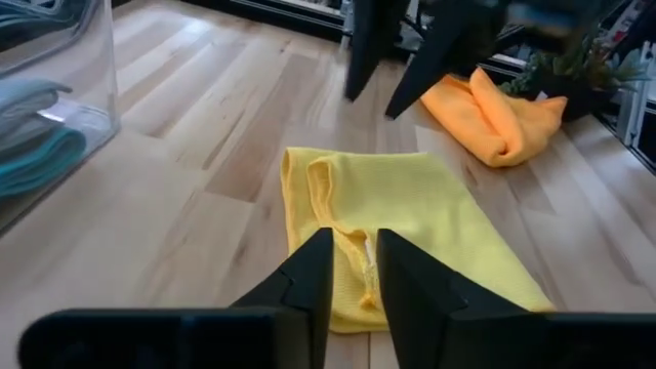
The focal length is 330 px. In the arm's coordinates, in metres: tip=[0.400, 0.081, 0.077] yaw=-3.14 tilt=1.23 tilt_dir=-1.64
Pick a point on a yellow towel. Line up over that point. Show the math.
Yellow towel: pixel (354, 193)
Spot straight below the gripper: (315, 361)
Gap right in the image ~ 0.019 m
Gap up in the image ~ 0.108 m
Image right, in the arm's axes = (cos(yaw), sin(yaw)) = (cos(-3.14), sin(-3.14)) = (-1.000, -0.002)
Image up, in the arm's axes = (-sin(yaw), cos(yaw)) = (0.002, -1.000)
Move = gap right * image right + gap up * image up = 0.019 * (-1.000, -0.002) + 0.108 * (0.002, -1.000) = (-0.019, -0.108) m
Target = tip + move = (0.400, 0.081) + (-0.019, -0.108) = (0.381, -0.027) m
Length of the move = sqrt((-0.019)**2 + (-0.108)**2) = 0.110 m
Lined up to begin with (within 0.02 m)? 0.110 >= 0.02, so no
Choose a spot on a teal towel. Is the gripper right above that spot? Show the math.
Teal towel: pixel (39, 159)
Spot straight below the gripper: (315, 361)
Gap right in the image ~ -0.177 m
Gap up in the image ~ 0.089 m
Image right, in the arm's axes = (cos(yaw), sin(yaw)) = (cos(-3.14), sin(-3.14)) = (-1.000, -0.002)
Image up, in the arm's axes = (-sin(yaw), cos(yaw)) = (0.002, -1.000)
Move = gap right * image right + gap up * image up = -0.177 * (-1.000, -0.002) + 0.089 * (0.002, -1.000) = (0.177, -0.089) m
Target = tip + move = (0.400, 0.081) + (0.177, -0.089) = (0.577, -0.008) m
Length of the move = sqrt(0.177**2 + (-0.089)**2) = 0.198 m
Lined up (within 0.02 m)? 0.198 >= 0.02, so no
